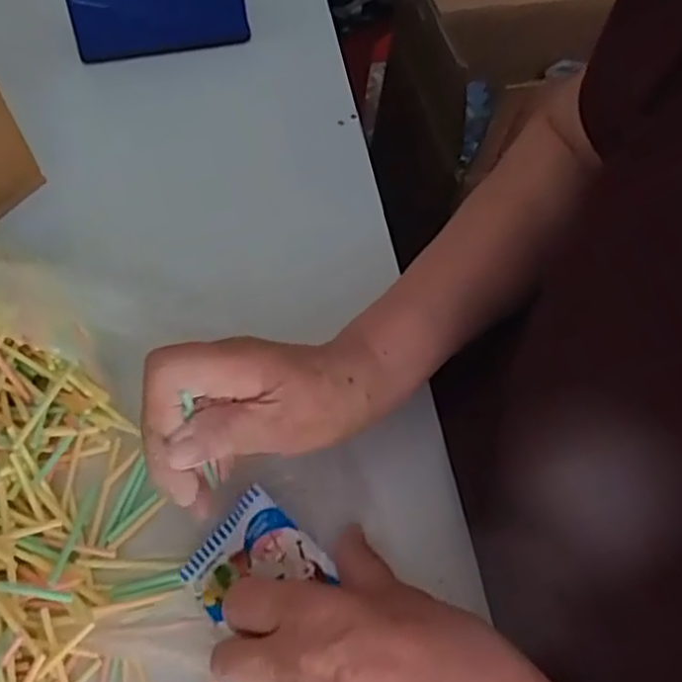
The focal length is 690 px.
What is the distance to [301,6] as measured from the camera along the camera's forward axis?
592mm

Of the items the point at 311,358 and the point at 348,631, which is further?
the point at 311,358

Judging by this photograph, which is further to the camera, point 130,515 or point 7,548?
point 130,515

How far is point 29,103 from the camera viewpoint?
52.0 cm

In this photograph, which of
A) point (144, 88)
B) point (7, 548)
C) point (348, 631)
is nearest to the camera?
point (348, 631)

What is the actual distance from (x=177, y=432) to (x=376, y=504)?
0.13 meters

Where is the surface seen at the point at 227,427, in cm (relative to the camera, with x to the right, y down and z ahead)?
(-5.4, 4.0, 32.0)

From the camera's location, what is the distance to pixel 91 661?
33.8 centimetres

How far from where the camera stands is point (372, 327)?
1.220 feet

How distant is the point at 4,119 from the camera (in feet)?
1.34

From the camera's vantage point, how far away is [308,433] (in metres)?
0.33

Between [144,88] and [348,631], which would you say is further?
[144,88]

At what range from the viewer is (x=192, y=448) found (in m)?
0.32

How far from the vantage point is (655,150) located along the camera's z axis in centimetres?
26.8

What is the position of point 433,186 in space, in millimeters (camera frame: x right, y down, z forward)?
(88, -156, 690)

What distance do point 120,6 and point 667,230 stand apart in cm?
45.4

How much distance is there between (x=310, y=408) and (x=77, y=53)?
0.42 metres

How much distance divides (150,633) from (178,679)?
0.03 meters

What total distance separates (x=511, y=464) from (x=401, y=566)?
0.08 meters

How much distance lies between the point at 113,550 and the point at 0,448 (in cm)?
8.4

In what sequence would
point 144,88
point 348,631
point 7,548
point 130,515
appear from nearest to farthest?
point 348,631
point 7,548
point 130,515
point 144,88

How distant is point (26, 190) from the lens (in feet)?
1.45

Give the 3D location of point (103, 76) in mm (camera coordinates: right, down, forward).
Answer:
(-206, -228, 555)
